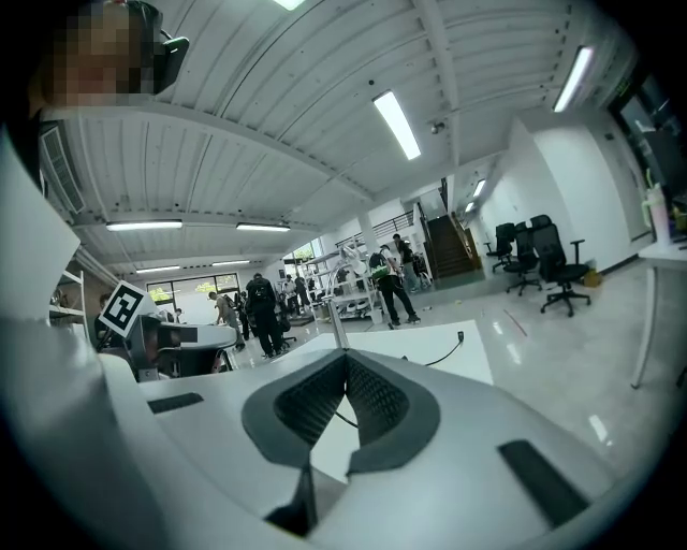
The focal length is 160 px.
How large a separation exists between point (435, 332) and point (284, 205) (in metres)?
3.432

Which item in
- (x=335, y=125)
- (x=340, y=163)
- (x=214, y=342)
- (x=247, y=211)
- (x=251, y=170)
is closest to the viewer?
(x=214, y=342)

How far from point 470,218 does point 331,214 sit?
4536 millimetres

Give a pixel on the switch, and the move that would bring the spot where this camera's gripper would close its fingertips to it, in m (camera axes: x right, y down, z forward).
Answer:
(461, 337), offset (0.354, 0.147, 0.301)

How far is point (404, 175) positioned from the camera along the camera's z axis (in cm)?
304.0

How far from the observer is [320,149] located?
6.377 ft

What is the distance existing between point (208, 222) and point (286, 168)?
5.918 ft

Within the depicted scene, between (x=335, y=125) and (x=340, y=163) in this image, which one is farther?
(x=340, y=163)

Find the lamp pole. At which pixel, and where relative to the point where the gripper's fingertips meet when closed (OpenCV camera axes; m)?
[339,334], offset (-0.011, 0.137, 0.361)

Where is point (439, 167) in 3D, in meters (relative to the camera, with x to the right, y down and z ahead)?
(1.966, -2.188, 2.766)

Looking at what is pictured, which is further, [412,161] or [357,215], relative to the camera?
[357,215]

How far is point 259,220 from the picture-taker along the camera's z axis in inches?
129.26

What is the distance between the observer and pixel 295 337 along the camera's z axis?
3496 mm

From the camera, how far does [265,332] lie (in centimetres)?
265.9

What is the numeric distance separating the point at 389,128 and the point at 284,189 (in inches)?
76.90

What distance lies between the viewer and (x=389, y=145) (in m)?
2.108

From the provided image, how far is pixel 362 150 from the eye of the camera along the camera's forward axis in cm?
214.5

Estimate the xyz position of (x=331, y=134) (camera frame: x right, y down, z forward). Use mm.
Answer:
(-189, -1770, 1726)

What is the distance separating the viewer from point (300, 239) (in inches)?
194.29
